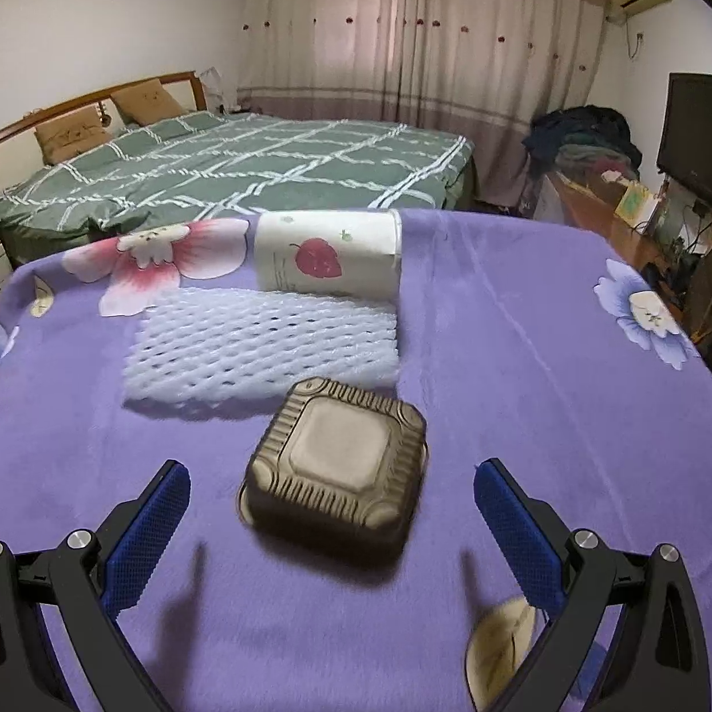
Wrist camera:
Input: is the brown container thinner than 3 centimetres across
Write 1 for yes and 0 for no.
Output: 0
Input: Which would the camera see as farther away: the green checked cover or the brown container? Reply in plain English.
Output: Of the green checked cover and the brown container, the more distant from the viewpoint is the green checked cover.
